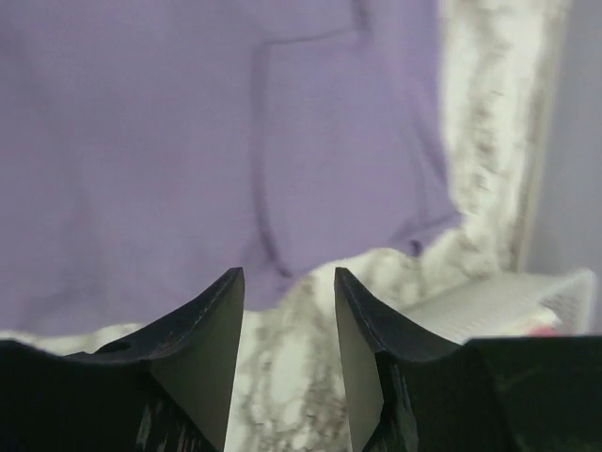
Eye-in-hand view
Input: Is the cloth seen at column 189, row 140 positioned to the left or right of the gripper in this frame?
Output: Left.
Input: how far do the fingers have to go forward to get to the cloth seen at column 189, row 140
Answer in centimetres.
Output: 14.1 centimetres.
